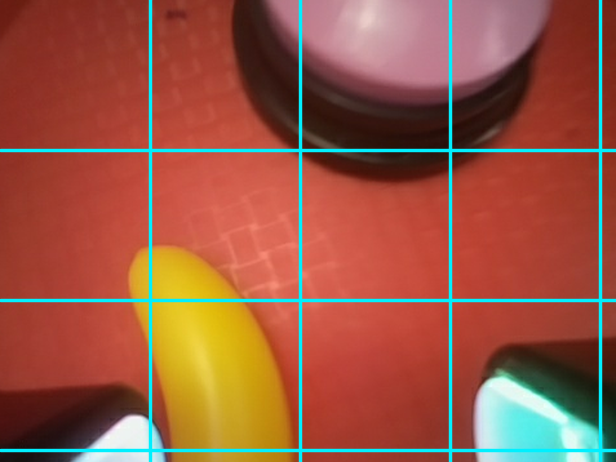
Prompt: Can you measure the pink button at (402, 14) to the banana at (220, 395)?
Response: 9.1 cm

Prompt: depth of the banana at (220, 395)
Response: 8.8 cm

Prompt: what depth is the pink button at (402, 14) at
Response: 9.3 cm

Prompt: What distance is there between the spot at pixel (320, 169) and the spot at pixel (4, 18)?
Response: 10.9 cm

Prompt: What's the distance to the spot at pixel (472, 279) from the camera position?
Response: 11.5 cm

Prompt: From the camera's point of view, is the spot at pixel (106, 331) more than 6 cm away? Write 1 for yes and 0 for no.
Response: 1

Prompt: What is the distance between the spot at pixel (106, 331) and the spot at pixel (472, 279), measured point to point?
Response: 9.9 cm

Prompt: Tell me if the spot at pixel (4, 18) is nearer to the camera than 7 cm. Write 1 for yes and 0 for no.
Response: 0

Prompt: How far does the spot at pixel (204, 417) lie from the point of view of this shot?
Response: 8.6 cm

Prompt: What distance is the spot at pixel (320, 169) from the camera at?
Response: 12.1 cm

